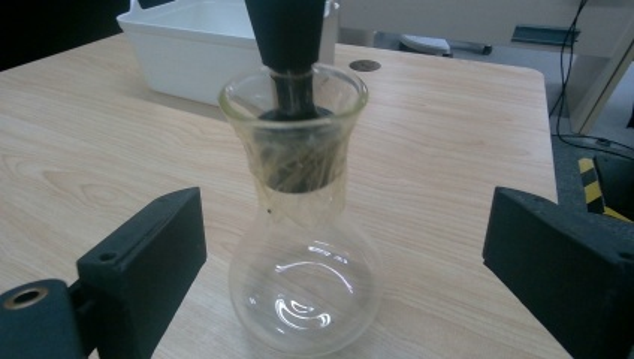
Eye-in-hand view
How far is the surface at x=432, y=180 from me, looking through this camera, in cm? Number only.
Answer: 29.4
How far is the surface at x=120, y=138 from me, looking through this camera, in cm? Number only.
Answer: 36.6
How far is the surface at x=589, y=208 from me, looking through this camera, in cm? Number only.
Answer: 106.4
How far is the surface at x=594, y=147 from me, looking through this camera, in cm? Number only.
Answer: 129.3
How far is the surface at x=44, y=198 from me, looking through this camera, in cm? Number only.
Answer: 29.3
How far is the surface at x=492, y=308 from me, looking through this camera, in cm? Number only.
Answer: 20.2
